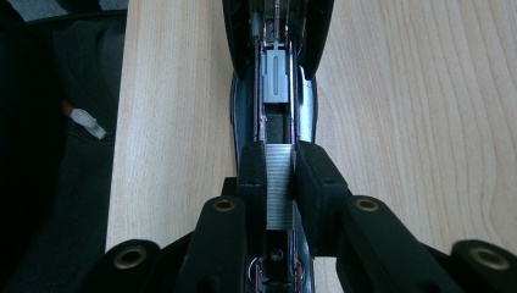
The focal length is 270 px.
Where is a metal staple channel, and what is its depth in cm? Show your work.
Pixel: (278, 151)
Edge pixels: (279, 144), (280, 228)
Apparent size = √((280 − 279)² + (228 − 144)²) = 84 px
True size ≈ 3.1 cm
Distance = focal length × true size ÷ apparent size = 270 × 3.1 ÷ 84 = 10.0 cm
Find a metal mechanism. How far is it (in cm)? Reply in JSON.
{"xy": [285, 216], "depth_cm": 9.7}
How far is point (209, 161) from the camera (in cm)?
16.6
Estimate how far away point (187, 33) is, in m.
0.19
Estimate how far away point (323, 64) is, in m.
0.18
